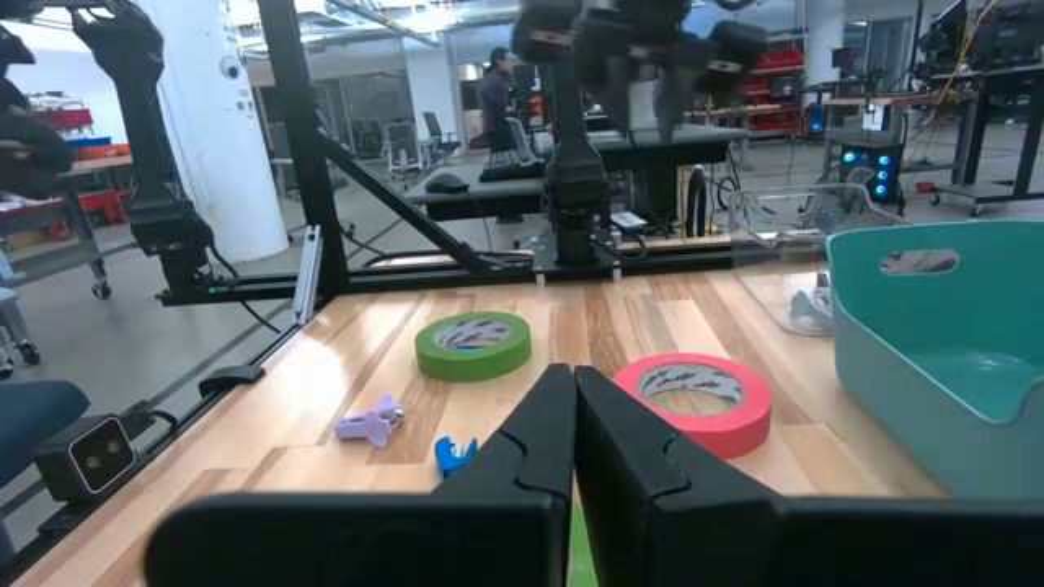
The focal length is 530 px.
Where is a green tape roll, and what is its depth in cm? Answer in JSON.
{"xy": [473, 348], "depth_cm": 52.0}
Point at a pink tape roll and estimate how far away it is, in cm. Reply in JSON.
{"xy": [729, 432], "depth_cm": 36.0}
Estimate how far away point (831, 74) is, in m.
4.396
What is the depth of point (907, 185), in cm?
375.7
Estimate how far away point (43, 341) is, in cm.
293.8
